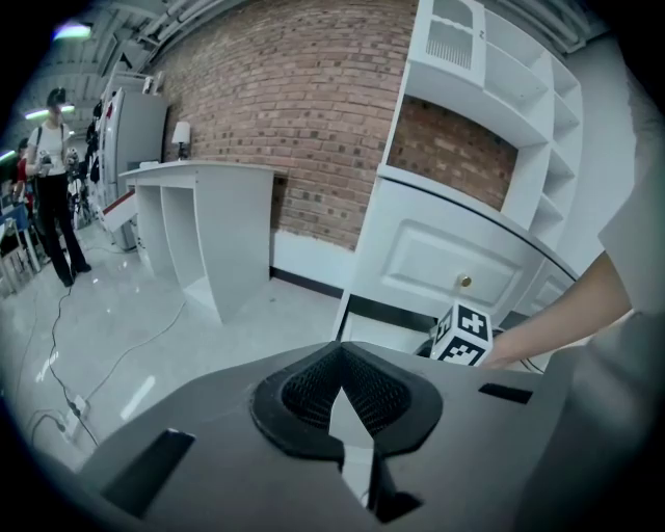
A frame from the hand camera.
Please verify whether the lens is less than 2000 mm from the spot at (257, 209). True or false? True.
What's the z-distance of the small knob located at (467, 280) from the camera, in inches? Approximately 9 in.
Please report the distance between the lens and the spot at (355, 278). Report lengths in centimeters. Its depth is about 29 cm.
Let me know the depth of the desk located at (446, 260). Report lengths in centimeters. Estimated at 24 cm.
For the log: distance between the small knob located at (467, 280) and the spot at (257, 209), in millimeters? My estimate is 869 mm.
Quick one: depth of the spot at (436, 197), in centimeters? It's 20 cm away.
